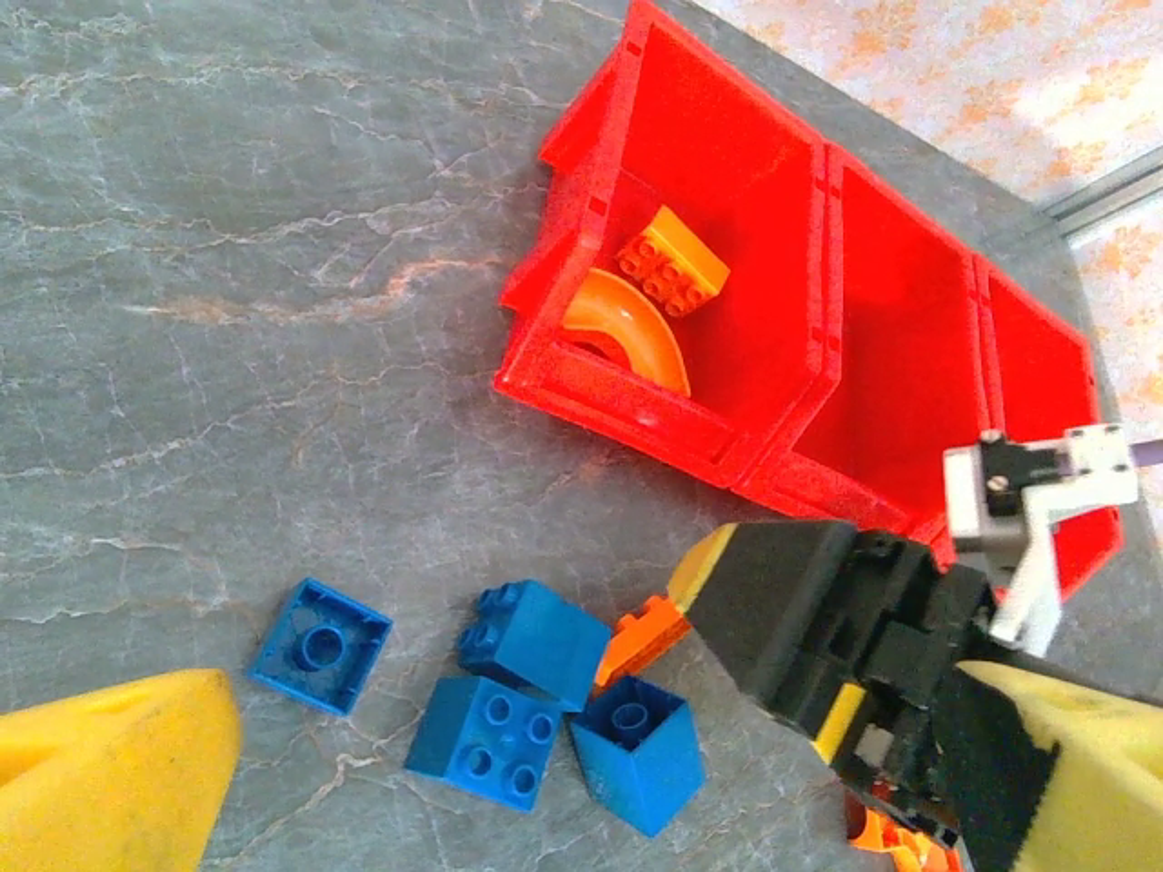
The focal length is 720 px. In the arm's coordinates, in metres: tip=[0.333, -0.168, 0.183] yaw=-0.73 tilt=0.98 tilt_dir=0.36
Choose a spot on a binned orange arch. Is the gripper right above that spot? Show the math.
Binned orange arch: at (627, 336)
Going straight down, the gripper lands at: (289, 712)
Error right in the picture ≈ 0.124 m
Error up in the picture ≈ 0.160 m
Picture right, in the arm's axes = (cos(yaw), sin(yaw)) = (cos(-0.73), sin(-0.73)) = (0.745, -0.667)
Picture up, in the arm's axes = (-sin(yaw), cos(yaw)) = (0.667, 0.745)
Move = error right · picture right + error up · picture up = 0.124 · (0.745, -0.667) + 0.160 · (0.667, 0.745) = (0.199, 0.036) m
Goal = tip + move = (0.333, -0.168) + (0.199, 0.036) = (0.532, -0.132) m
Length of the move = √(0.199² + 0.036²) = 0.202 m
Lined up (within 0.02 m)? 0.202 ≥ 0.02, so no
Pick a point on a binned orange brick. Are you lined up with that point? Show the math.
Binned orange brick: at (673, 266)
Going straight down, the gripper lands at: (289, 712)
Error right in the picture ≈ 0.143 m
Error up in the picture ≈ 0.198 m
Picture right, in the arm's axes = (cos(yaw), sin(yaw)) = (cos(-0.73), sin(-0.73)) = (0.745, -0.667)
Picture up, in the arm's axes = (-sin(yaw), cos(yaw)) = (0.667, 0.745)
Move = error right · picture right + error up · picture up = 0.143 · (0.745, -0.667) + 0.198 · (0.667, 0.745) = (0.239, 0.052) m
Goal = tip + move = (0.333, -0.168) + (0.239, 0.052) = (0.572, -0.116) m
Length of the move = √(0.239² + 0.052²) = 0.245 m
Lined up (within 0.02 m)? 0.245 ≥ 0.02, so no
